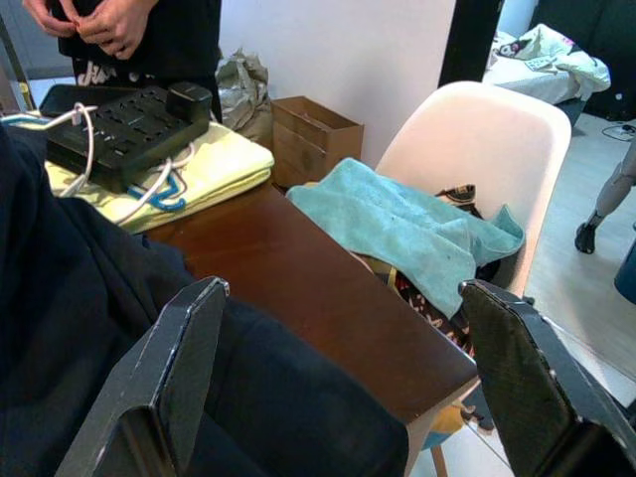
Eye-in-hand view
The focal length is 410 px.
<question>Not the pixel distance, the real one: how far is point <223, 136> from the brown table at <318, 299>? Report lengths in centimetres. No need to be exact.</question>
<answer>30cm</answer>
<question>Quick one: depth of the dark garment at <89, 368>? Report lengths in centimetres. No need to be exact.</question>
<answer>19cm</answer>
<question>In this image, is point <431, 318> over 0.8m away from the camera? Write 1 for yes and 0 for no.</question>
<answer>0</answer>
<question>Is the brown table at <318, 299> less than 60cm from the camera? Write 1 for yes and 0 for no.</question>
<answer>1</answer>
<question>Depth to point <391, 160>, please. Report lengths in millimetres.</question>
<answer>747mm</answer>
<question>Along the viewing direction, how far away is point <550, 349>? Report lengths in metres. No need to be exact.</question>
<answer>0.08m</answer>
